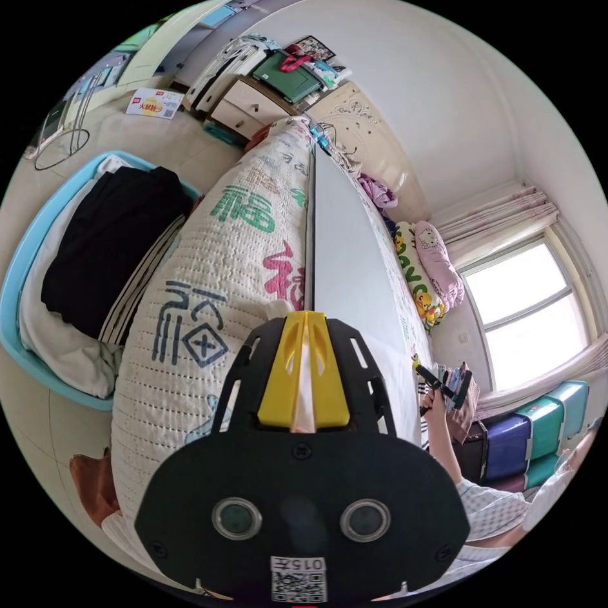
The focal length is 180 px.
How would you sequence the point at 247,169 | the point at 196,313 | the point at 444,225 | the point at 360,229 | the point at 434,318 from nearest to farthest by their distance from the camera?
1. the point at 196,313
2. the point at 247,169
3. the point at 360,229
4. the point at 434,318
5. the point at 444,225

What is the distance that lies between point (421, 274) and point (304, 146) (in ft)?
5.744

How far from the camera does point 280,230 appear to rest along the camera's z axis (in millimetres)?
376

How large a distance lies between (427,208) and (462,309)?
77.38 inches

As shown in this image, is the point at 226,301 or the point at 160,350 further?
the point at 226,301

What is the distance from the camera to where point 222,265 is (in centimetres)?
24.2

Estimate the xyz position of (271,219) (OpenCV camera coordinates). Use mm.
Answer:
(-71, -184, 367)

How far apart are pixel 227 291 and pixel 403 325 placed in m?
0.932

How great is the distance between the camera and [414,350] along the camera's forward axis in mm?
973

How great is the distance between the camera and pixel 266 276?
29.6 centimetres

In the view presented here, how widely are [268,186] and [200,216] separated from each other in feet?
0.799

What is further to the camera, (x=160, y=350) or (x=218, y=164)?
(x=218, y=164)

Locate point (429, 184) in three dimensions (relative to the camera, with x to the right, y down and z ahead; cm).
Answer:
(215.1, -207.4, 225.0)

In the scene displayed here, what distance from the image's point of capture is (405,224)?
219.6cm

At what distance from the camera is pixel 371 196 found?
214.9 cm

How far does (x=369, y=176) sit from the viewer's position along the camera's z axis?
2182 millimetres

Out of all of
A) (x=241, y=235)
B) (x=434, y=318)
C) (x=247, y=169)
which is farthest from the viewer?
(x=434, y=318)

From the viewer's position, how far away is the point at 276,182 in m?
0.474

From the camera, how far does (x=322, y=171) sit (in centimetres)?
83.5

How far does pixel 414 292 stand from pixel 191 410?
2.121m

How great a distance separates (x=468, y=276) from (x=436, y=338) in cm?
127.3

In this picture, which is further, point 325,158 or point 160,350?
point 325,158

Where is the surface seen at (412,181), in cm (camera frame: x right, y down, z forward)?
(179.3, -204.6, 226.2)
